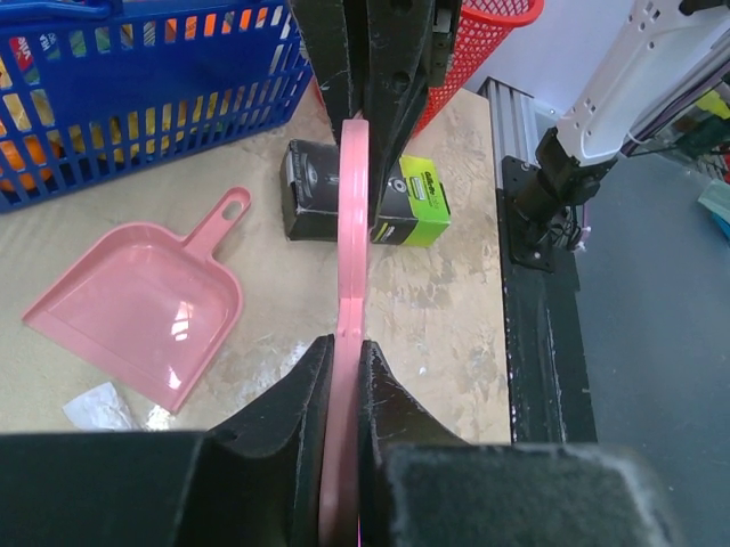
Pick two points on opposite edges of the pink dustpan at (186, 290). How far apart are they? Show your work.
Actual span ≈ 13.5 cm
Opposite edges: (105, 236), (234, 321)
Apparent span = sqrt((234 - 105)^2 + (321 - 236)^2) = 154 px
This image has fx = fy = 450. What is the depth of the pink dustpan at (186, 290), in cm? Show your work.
Distance from the camera = focal length * actual span / apparent span = 450 * 13.5 / 154 = 39.4 cm
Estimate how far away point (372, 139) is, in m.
0.202
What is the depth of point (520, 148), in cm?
73.0
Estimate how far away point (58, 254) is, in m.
0.391
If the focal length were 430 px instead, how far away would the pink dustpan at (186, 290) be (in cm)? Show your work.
Distance from the camera = focal length * actual span / apparent span = 430 * 13.5 / 154 = 37.7 cm
